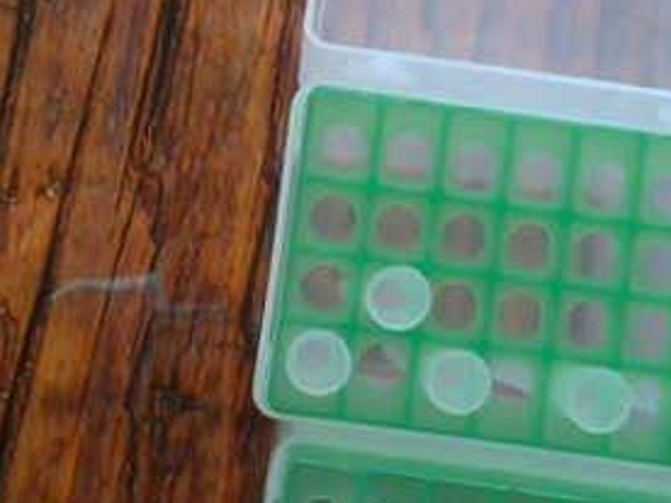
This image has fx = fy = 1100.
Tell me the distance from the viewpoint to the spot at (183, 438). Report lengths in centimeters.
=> about 40.3 cm
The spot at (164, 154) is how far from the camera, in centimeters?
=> about 40.4 cm
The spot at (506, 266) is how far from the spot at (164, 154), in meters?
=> about 0.172 m
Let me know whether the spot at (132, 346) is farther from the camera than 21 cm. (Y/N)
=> Y
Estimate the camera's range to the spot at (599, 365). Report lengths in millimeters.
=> about 275 mm
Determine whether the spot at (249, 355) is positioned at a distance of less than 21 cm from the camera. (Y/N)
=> N
